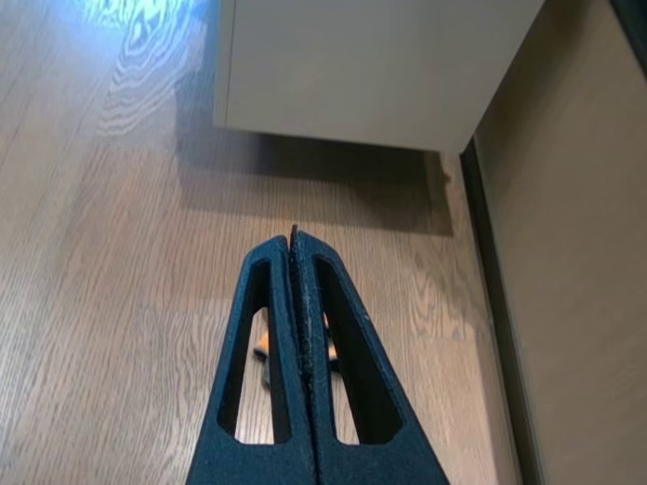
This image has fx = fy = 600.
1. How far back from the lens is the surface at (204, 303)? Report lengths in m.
The range from the camera to the surface at (204, 303) is 0.817 m.
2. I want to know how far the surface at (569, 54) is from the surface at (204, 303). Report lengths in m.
The surface at (569, 54) and the surface at (204, 303) sit about 0.562 m from each other.
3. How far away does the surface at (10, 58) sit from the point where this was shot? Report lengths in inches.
The surface at (10, 58) sits 40.7 in from the camera.
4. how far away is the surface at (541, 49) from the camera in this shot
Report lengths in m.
The surface at (541, 49) is at a depth of 0.856 m.
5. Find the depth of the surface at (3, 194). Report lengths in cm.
The distance between the lens and the surface at (3, 194) is 85.6 cm.
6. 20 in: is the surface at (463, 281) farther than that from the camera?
yes
